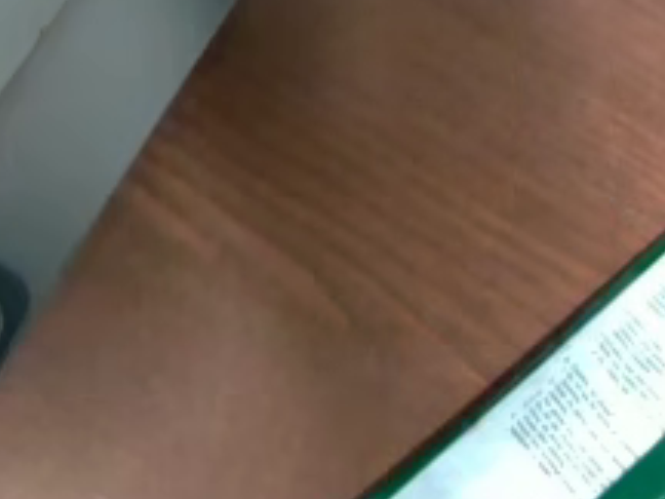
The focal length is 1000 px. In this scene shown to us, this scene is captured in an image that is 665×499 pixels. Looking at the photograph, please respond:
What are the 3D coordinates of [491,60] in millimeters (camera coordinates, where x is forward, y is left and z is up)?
(430, -69, 83)

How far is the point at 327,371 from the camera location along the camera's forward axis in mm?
390

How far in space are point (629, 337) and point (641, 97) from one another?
0.357ft

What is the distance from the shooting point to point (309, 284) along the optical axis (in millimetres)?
395

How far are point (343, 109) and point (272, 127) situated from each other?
0.102 feet

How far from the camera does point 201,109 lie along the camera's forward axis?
40.2cm

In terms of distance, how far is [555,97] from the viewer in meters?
0.432

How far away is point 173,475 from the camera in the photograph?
0.372 meters

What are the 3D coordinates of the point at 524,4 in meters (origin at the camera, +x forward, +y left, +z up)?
(0.439, -0.086, 0.109)

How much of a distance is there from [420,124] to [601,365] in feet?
0.397

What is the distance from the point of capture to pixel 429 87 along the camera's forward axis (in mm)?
422

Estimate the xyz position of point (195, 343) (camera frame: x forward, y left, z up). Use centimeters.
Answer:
(38.3, 5.2, -3.5)

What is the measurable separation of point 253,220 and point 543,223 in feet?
0.396

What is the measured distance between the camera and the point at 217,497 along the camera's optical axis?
1.225ft

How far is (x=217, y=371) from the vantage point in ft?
1.254

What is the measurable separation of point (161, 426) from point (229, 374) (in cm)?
3.1

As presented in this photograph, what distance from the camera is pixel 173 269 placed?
1.269 feet

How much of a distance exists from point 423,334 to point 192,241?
3.84 inches
